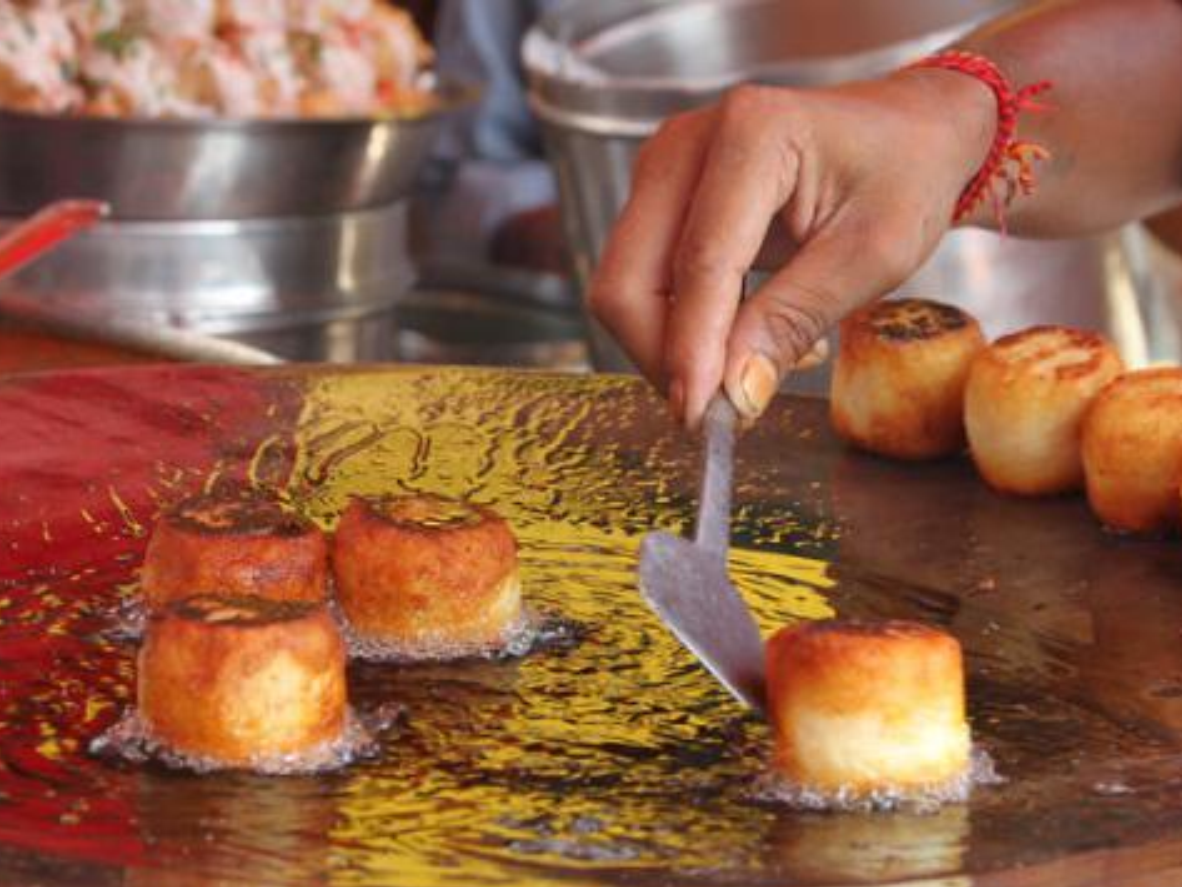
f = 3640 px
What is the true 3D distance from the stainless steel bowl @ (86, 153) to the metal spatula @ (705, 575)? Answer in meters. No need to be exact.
0.65

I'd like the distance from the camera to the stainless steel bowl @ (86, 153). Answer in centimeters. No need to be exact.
163

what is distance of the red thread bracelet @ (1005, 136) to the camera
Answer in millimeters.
1199

